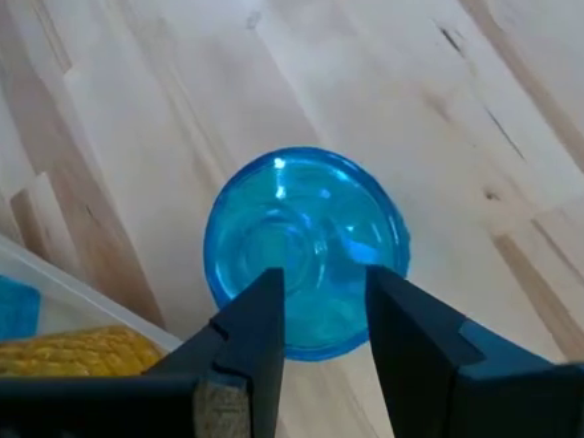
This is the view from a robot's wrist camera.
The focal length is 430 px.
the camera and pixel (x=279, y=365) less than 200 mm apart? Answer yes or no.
yes
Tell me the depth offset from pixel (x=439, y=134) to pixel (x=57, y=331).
31 mm
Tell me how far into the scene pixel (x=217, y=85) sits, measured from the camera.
245 mm
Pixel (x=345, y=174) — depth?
141 mm
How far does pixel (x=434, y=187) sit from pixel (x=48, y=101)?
267 mm
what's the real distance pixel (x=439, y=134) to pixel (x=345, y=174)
80 mm
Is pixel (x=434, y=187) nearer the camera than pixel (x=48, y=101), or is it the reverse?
pixel (x=434, y=187)
